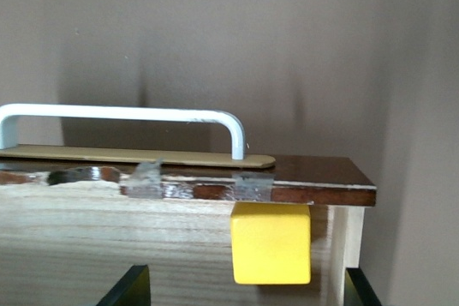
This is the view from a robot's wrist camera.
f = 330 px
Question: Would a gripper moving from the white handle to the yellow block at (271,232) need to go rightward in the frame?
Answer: yes

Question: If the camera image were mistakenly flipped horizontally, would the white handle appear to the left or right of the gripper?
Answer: right

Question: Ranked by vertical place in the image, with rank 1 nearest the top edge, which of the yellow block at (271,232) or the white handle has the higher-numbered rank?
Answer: the yellow block

